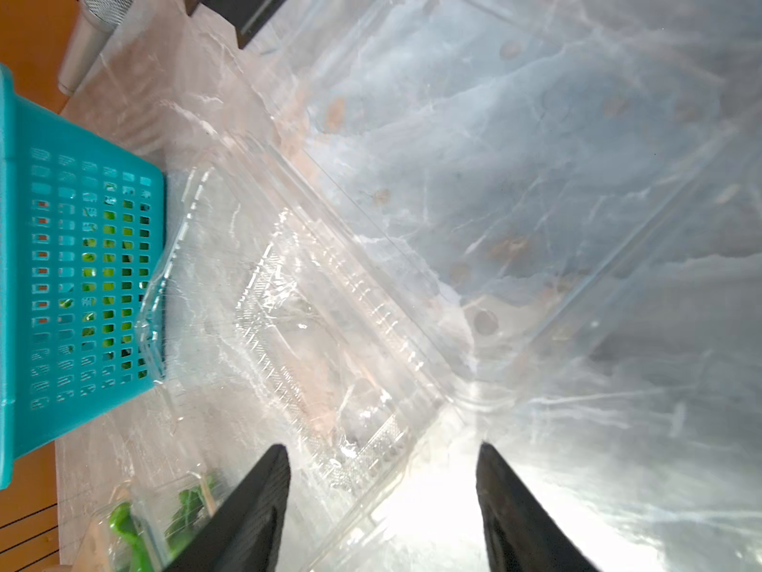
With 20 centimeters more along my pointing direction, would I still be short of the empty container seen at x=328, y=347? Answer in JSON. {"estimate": false}
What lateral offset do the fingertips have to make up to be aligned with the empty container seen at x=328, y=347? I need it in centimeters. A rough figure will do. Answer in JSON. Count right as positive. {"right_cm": -3}
